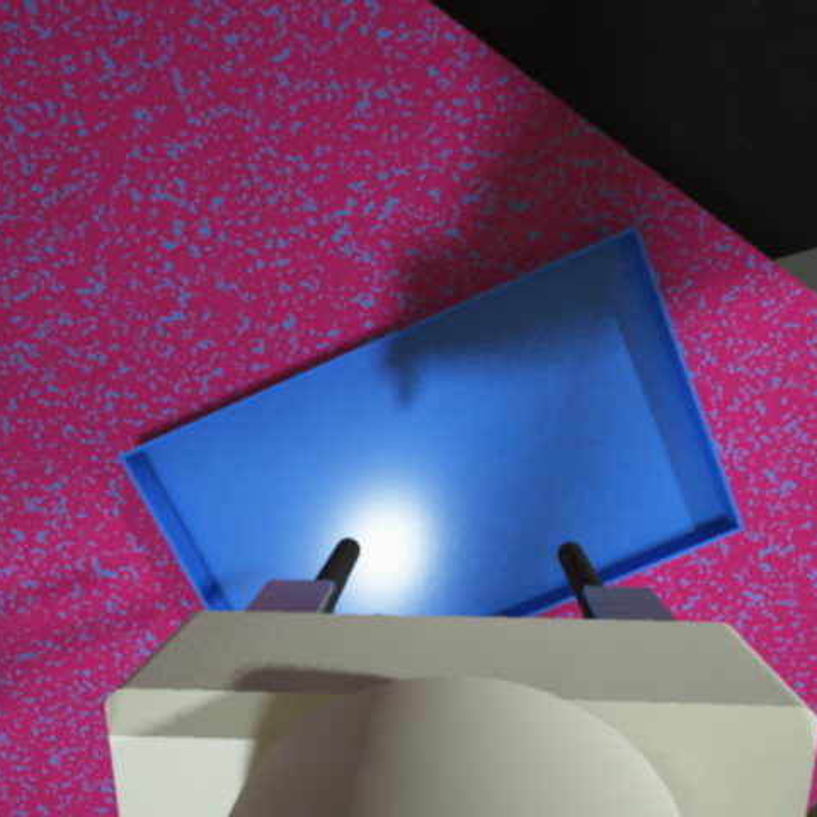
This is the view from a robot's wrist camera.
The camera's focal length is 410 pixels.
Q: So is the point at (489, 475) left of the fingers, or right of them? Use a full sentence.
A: In the photo, the point at (489, 475) is found to the right of the gripper.
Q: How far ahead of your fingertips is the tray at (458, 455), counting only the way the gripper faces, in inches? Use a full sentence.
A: In the pointing direction, the distance still to close between the jaws and the tray at (458, 455) is 3.3 inches.
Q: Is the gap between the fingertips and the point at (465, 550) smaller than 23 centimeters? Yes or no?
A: yes
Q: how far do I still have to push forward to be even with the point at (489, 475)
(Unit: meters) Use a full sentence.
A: For the fingertips to be even with the point at (489, 475), the arm must advance 0.084 meters.
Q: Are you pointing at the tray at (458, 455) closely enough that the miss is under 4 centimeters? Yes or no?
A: yes
